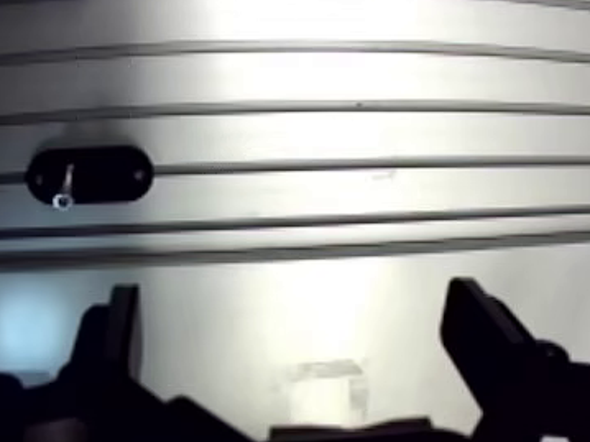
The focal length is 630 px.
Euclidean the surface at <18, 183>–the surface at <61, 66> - 106 mm
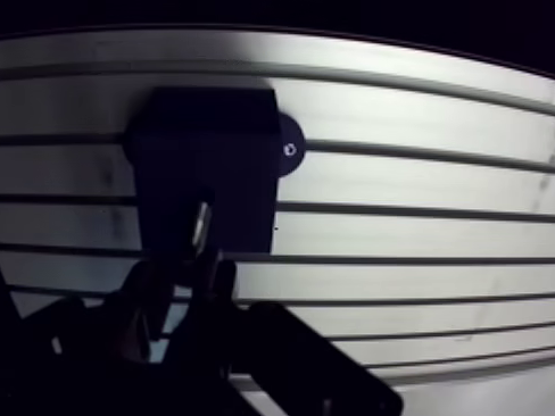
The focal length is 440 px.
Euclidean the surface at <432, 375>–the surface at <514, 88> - 342 mm
